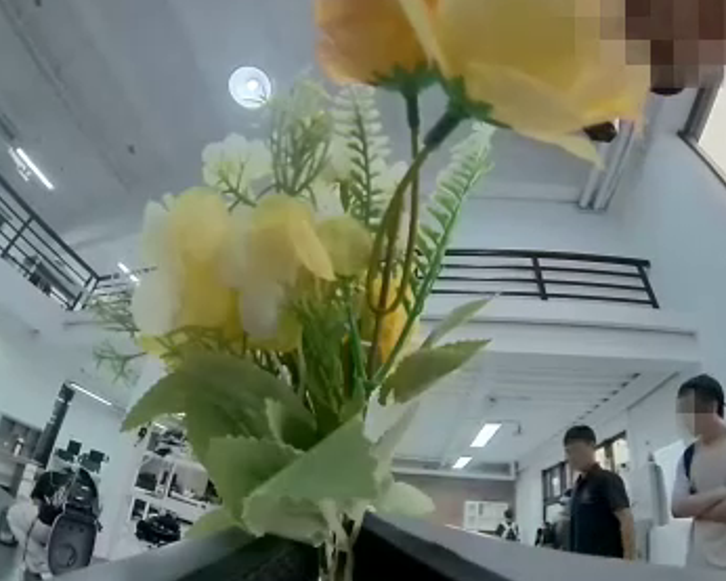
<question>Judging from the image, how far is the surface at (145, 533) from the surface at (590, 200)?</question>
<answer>Roughly 568 cm.</answer>
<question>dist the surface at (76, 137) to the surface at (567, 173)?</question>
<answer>Roughly 686 cm.</answer>
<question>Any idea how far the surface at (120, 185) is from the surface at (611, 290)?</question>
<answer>686 cm</answer>
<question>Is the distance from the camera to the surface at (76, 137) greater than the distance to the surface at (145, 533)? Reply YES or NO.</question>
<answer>YES.</answer>
